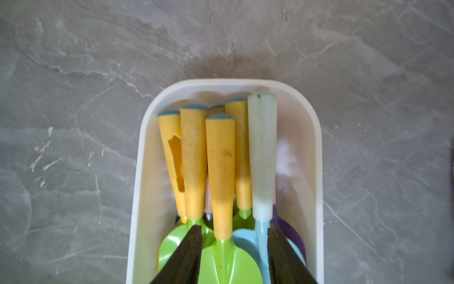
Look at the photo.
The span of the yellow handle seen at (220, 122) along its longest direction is 10.5 centimeters.
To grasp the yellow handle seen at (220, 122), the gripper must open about 2.2 centimeters.
